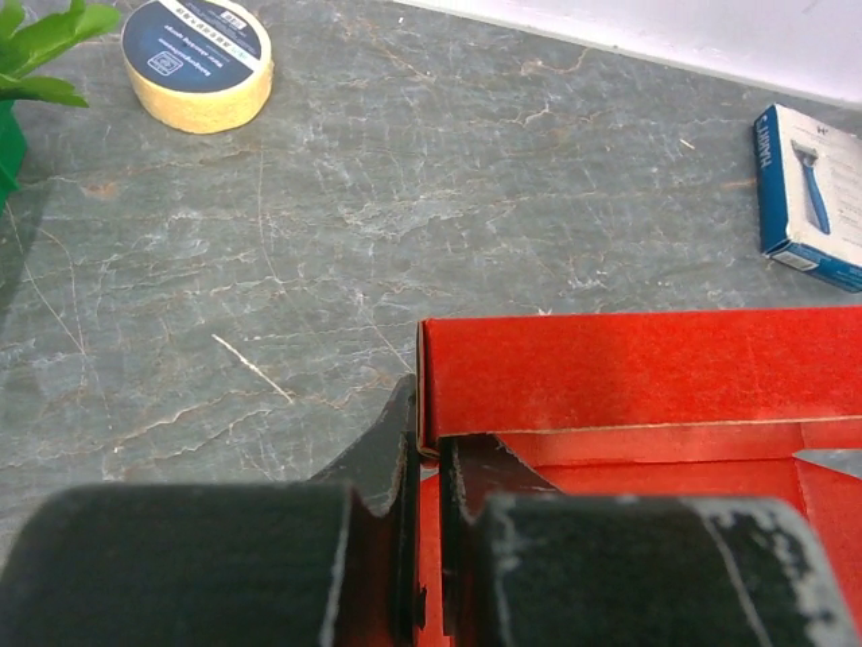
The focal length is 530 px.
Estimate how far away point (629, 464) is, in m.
0.169
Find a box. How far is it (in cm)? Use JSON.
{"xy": [810, 162], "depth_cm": 54.0}
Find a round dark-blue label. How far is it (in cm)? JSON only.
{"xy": [186, 46], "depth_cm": 38.4}
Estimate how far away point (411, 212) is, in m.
0.425
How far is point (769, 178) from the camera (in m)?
0.539
